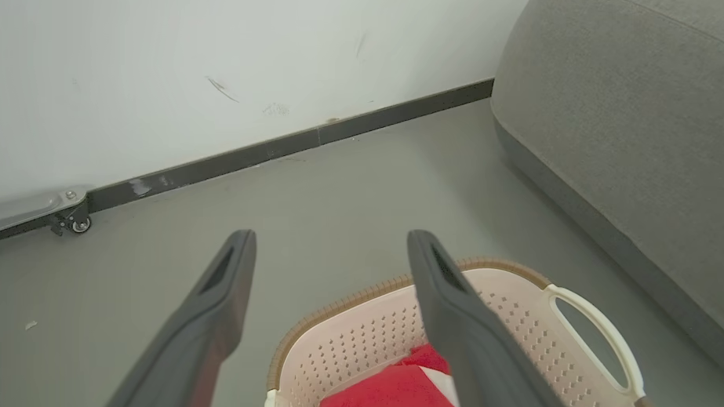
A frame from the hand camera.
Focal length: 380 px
Q1. Out of pixel 606,172 and pixel 412,17, which is closer in?
A1. pixel 606,172

Q2. Along the viewing direction, how far away is pixel 696,227?
A2. about 39.9 cm

Q3. Compare the depth of pixel 311,65 and pixel 605,286; which is closer to the camera?
A3. pixel 605,286

